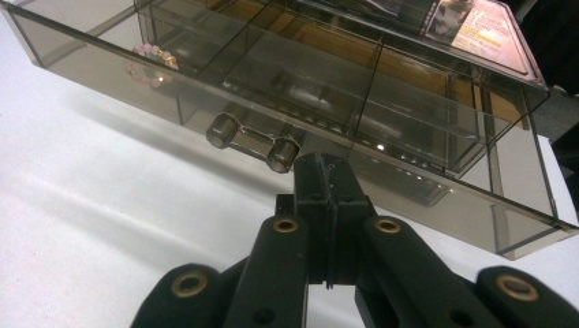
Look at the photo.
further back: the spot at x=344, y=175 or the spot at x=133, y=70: spot at x=133, y=70
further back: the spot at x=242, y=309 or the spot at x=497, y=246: spot at x=497, y=246
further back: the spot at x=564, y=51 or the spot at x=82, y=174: spot at x=564, y=51
